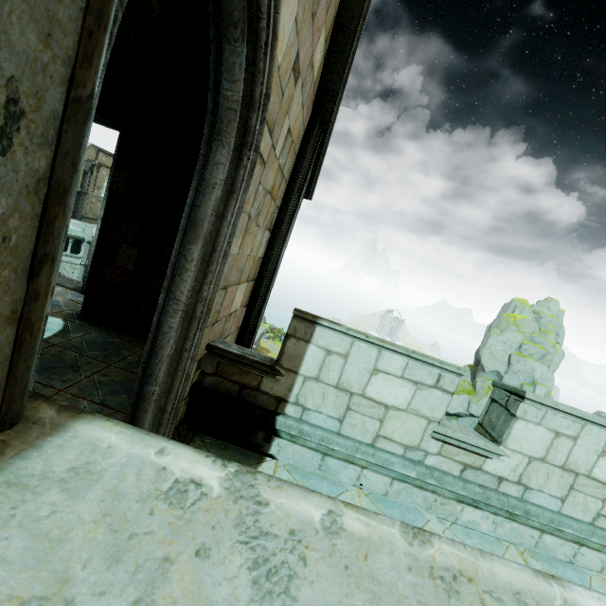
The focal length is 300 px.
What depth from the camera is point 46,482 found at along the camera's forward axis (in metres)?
0.69

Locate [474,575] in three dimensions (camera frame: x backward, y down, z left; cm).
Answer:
(-82, 73, -46)

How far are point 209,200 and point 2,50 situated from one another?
232 cm

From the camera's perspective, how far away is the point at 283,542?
735 millimetres

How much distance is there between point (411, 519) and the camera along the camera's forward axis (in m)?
3.77

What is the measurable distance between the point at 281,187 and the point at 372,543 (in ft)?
16.2

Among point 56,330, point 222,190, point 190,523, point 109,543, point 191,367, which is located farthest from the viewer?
point 56,330

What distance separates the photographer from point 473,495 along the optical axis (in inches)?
150

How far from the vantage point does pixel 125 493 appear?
0.72 meters

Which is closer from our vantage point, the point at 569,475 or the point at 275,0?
the point at 275,0

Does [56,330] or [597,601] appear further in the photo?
[56,330]

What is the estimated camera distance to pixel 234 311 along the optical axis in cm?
478

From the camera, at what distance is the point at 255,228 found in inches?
165

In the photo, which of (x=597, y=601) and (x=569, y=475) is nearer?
(x=597, y=601)

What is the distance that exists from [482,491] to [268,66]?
5158 mm

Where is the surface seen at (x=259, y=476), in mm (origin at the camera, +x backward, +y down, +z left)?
(-873, 501, 124)

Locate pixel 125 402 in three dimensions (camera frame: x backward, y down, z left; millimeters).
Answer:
(-4031, 1329, 2362)

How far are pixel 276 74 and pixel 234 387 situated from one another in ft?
11.3

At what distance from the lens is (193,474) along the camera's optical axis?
814mm

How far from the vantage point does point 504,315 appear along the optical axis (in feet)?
135

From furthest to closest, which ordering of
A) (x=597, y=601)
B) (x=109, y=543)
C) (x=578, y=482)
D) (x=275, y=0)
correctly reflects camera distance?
(x=578, y=482)
(x=275, y=0)
(x=597, y=601)
(x=109, y=543)

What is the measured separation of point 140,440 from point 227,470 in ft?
0.85

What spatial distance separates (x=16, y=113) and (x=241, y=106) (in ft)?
7.91
